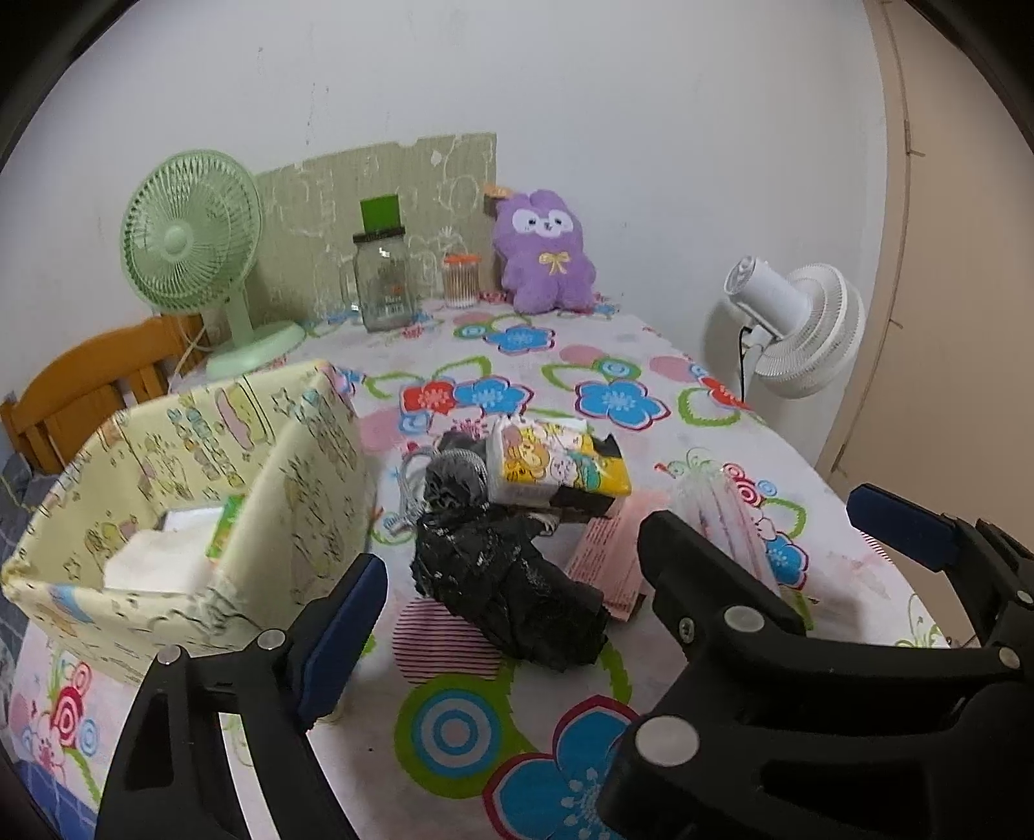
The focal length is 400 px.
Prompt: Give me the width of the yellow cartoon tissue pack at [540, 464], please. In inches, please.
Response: 3.0 inches

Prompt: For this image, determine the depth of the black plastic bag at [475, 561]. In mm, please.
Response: 168 millimetres

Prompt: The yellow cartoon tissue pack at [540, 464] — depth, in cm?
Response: 19.2 centimetres

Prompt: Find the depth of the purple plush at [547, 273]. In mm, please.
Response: 501 millimetres

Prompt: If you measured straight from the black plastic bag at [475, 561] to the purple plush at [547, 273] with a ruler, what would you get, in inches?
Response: 17.5 inches

